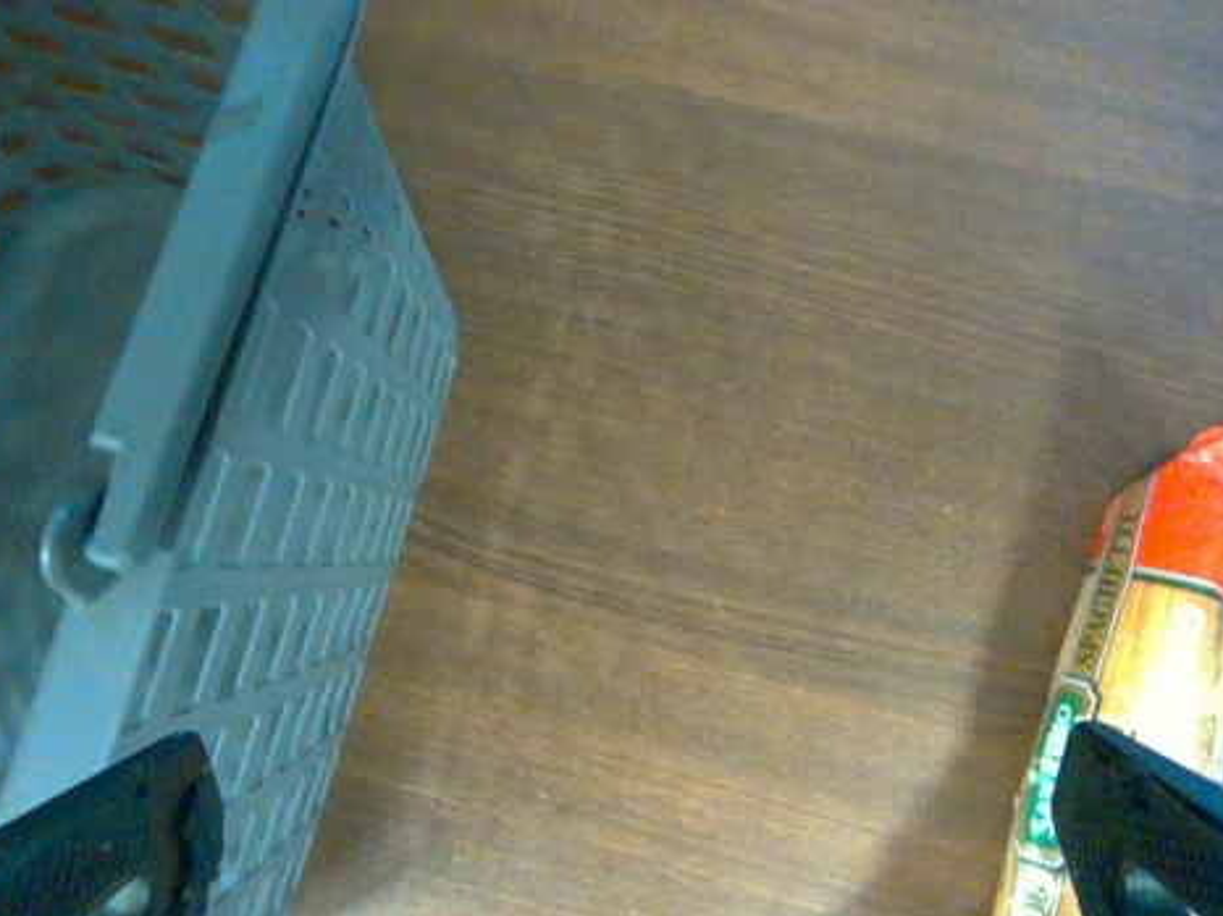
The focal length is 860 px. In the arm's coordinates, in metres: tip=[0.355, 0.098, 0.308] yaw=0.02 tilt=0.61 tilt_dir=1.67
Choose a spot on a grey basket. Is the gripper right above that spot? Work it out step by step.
Grey basket: pixel (129, 450)
Where the gripper would land: (677, 645)
Gap right in the picture ≈ -0.087 m
Gap up in the picture ≈ 0.043 m
Picture right, in the arm's axes = (cos(yaw), sin(yaw)) = (cos(0.02), sin(0.02)) = (1.000, 0.020)
Picture up, in the arm's axes = (-sin(yaw), cos(yaw)) = (-0.020, 1.000)
Move = gap right * picture right + gap up * picture up = -0.087 * (1.000, 0.020) + 0.043 * (-0.020, 1.000) = (-0.088, 0.041) m
Target = tip + move = (0.355, 0.098) + (-0.088, 0.041) = (0.267, 0.139) m
Length of the move = sqrt((-0.088)^2 + 0.041^2) = 0.097 m
Lined up (within 0.02 m)? 0.097 >= 0.02, so no
